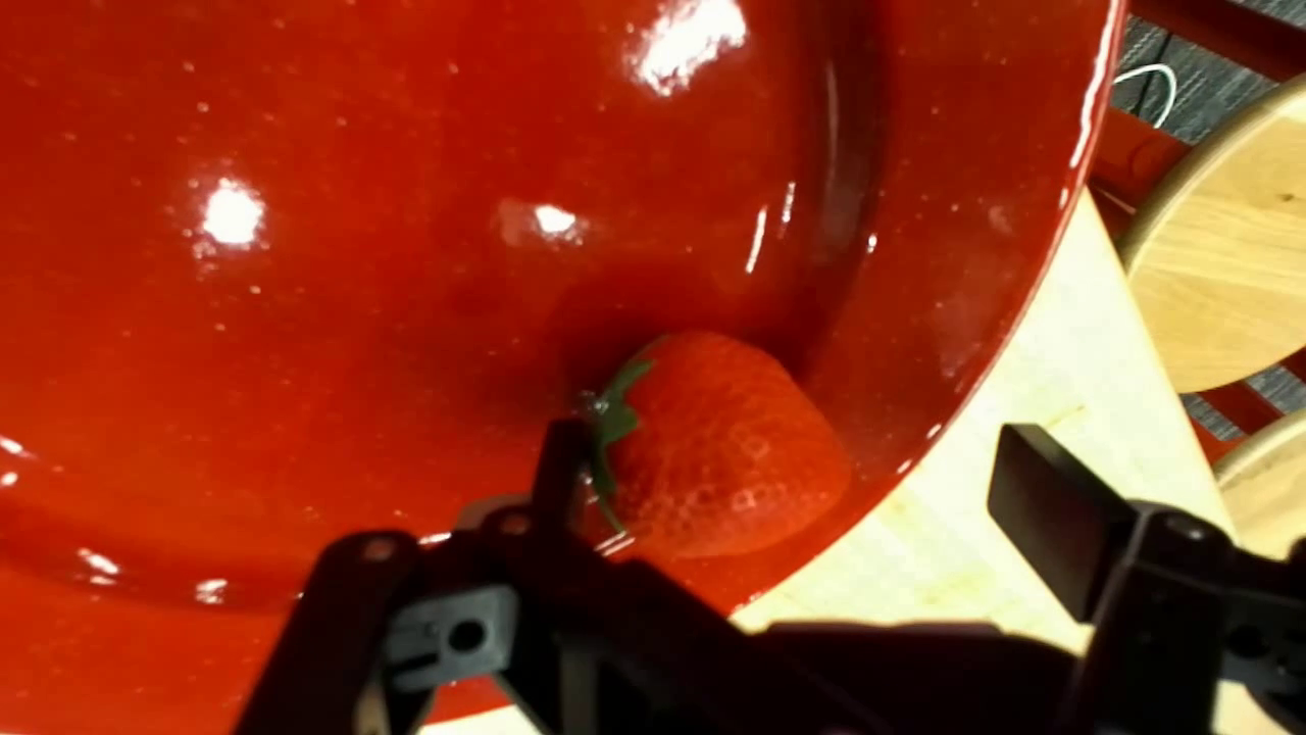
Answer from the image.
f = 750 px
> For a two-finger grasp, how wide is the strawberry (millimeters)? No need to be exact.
46
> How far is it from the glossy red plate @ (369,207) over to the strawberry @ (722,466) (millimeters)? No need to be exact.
77
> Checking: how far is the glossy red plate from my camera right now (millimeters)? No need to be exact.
130
